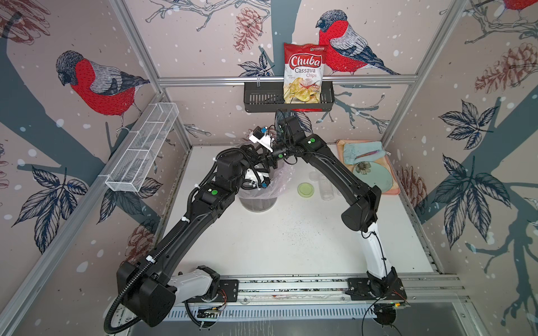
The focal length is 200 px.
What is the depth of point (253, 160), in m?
0.667
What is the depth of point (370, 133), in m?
1.237
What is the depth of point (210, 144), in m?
1.280
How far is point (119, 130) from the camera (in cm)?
75.5
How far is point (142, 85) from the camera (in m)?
0.885
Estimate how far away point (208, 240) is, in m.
0.870
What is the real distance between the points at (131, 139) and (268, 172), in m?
0.528
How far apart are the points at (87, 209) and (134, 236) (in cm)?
28.6
